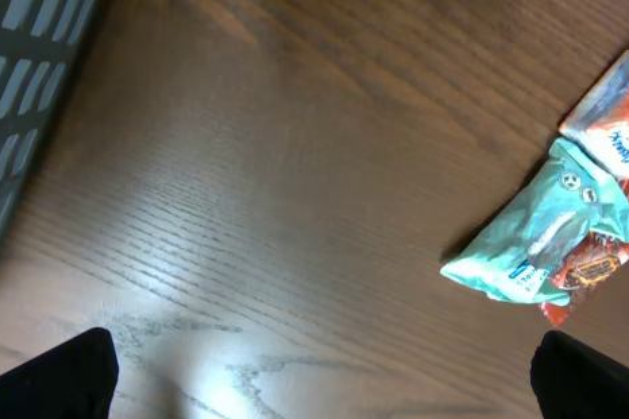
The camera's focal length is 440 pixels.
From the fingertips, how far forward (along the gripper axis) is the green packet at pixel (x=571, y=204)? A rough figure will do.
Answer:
18 centimeters more.
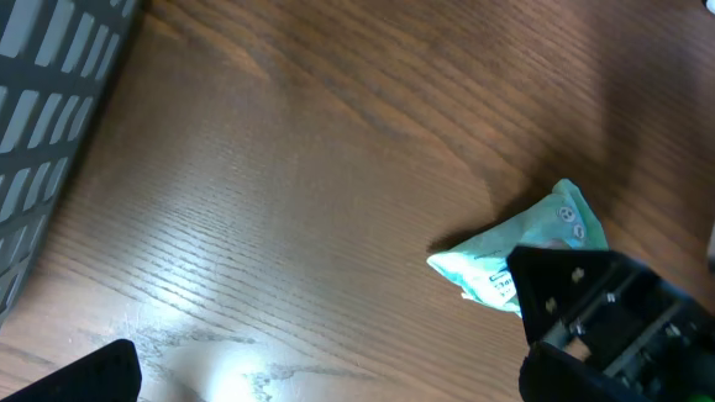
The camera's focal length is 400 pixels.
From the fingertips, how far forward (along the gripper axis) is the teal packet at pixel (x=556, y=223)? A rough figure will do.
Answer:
18 centimeters more.
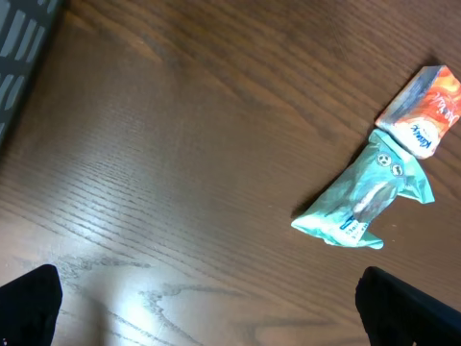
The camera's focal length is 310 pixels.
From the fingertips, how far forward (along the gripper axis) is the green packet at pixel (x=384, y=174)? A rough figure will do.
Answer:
18 centimeters more.
